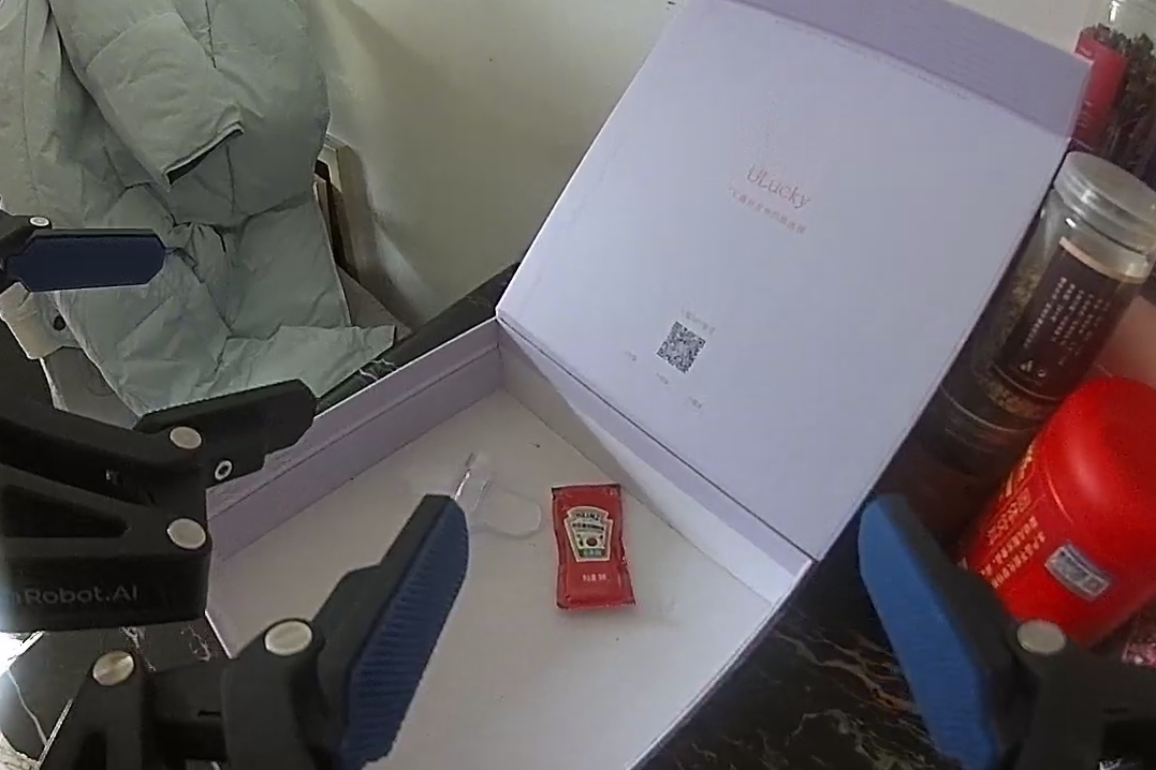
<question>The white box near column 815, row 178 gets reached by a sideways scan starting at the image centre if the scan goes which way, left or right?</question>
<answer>Right.</answer>
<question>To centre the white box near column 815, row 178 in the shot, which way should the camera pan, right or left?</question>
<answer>Right.</answer>
